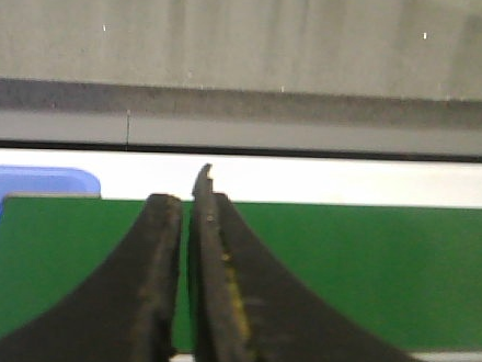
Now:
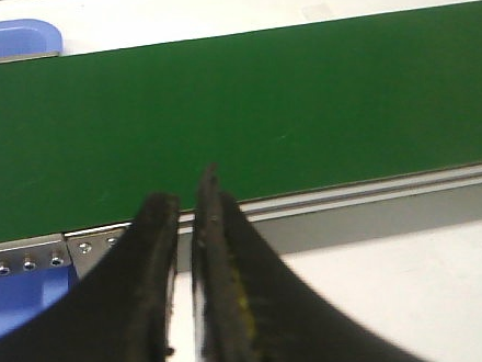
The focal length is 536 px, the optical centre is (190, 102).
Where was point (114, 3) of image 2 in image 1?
[149, 168]
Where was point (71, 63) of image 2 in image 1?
[111, 206]
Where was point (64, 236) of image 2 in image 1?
hidden
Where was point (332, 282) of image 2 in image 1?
out of view
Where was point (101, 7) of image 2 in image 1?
[137, 169]
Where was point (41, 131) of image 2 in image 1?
[75, 260]
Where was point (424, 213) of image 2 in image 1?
out of view
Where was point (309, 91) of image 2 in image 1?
[323, 262]
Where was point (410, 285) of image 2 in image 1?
out of view
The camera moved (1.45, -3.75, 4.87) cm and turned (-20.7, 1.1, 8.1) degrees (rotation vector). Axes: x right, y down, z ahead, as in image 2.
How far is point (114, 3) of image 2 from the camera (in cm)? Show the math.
In image 1: (149, 168)
Lens distortion: small
Corrected for the turn = (149, 168) rotated by (20.7, -1.1, -8.1) degrees = (134, -22)
Disparity in y = -22 − 3 = -25 px
Pixels from centre = -22 − 102 = -124 px
Depth = (focal length × move down − pixels from centre × move ahead) ÷ disparity = (536 × (-3.75) − (-124) × 4.87) ÷ (-25) = (-2010 − (-603.88)) ÷ (-25) = -1406.12 ÷ (-25) = 56.2 cm
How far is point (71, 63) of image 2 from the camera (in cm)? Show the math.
In image 1: (111, 206)
Lens distortion: small
Corrected for the turn = (111, 206) rotated by (20.7, -1.1, -8.1) degrees = (103, 22)
Disparity in y = 22 − 63 = -41 px
Pixels from centre = 22 − 102 = -80 px
Depth = (focal length × move down − pixels from centre × move ahead) ÷ disparity = (536 × (-3.75) − (-80) × 4.87) ÷ (-41) = (-2010 − (-389.6)) ÷ (-41) = -1620.4 ÷ (-41) = 39.5 cm
